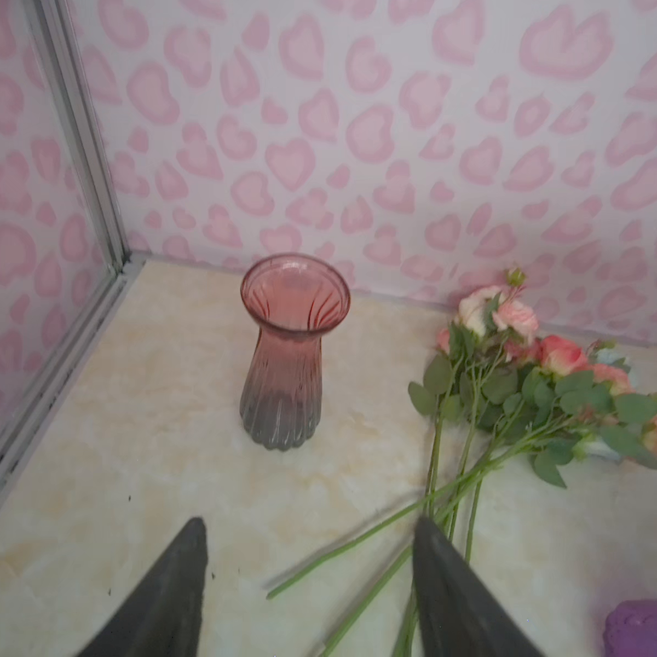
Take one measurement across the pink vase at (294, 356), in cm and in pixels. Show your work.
Real size ~ 21.7 cm
Edge pixels: (294, 447), (296, 254)
Apparent size = sqrt((296 - 294)**2 + (447 - 254)**2) = 193 px
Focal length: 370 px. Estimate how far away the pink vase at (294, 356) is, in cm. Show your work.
Distance from the camera = focal length * real size / apparent size = 370 * 21.7 / 193 = 41.6 cm
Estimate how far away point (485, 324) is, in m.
0.558
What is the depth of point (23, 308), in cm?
49.2
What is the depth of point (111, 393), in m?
0.479
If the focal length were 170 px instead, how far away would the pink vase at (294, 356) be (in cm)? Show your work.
Distance from the camera = focal length * real size / apparent size = 170 * 21.7 / 193 = 19.1 cm
